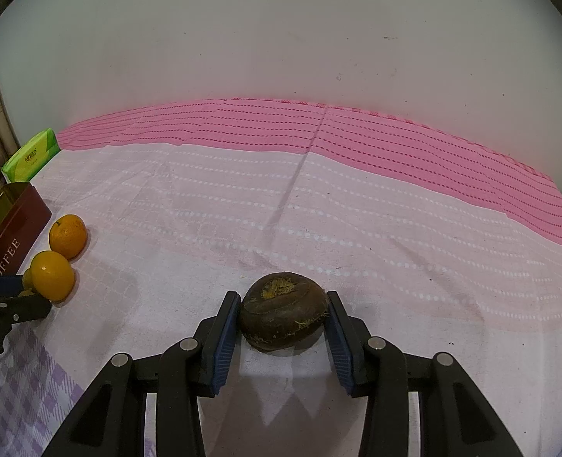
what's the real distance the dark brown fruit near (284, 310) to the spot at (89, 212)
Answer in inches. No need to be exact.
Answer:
~8 inches
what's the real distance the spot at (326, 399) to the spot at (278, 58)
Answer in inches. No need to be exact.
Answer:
~15 inches
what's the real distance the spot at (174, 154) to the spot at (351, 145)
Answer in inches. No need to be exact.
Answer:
~7 inches
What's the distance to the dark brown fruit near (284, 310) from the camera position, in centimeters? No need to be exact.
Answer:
~9 centimeters
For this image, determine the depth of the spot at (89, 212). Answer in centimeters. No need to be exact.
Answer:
~18 centimeters
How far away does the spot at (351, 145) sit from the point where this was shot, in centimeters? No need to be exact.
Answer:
~23 centimeters
